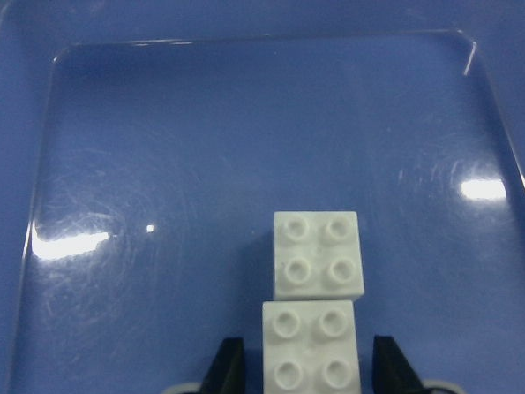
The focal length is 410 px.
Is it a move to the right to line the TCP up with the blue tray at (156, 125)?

No.

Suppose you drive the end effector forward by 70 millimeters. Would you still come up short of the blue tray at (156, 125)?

No.

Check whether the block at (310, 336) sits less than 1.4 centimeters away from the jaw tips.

No.

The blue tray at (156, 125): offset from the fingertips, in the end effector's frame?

Left: 67 millimeters, up: 94 millimeters, forward: 42 millimeters.

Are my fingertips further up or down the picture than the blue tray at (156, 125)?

Down.

